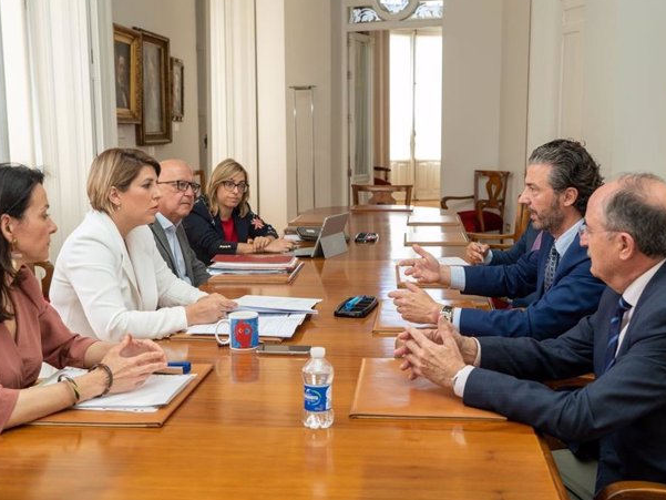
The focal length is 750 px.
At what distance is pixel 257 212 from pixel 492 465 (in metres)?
7.44

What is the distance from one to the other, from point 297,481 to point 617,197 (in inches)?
37.0

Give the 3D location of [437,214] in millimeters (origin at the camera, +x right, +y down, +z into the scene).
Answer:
(823, -280, 5884)

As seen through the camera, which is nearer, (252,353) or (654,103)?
(252,353)

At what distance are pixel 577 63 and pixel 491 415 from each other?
16.0 feet

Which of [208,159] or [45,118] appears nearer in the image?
[45,118]

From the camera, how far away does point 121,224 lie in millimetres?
2641

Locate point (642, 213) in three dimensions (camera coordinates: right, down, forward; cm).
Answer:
(68, -8, 163)

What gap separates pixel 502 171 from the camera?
28.6ft

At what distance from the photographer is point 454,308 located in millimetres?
2390

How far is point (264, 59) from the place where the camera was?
334 inches

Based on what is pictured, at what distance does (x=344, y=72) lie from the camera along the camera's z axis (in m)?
9.60

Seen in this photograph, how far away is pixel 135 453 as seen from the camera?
57.0 inches

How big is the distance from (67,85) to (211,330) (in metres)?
2.62

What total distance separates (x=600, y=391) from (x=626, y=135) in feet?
11.6

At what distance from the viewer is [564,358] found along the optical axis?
2.04 m

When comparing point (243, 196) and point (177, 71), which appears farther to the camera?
point (177, 71)

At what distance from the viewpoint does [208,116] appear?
848cm

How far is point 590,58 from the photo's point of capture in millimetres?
5447

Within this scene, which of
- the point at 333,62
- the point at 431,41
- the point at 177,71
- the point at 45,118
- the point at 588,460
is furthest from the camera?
the point at 431,41

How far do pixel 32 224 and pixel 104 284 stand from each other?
528 millimetres

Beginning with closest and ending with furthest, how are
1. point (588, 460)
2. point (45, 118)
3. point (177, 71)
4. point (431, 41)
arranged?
point (588, 460)
point (45, 118)
point (177, 71)
point (431, 41)

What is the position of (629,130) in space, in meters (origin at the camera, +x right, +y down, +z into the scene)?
(1.86, -0.75, 4.63)
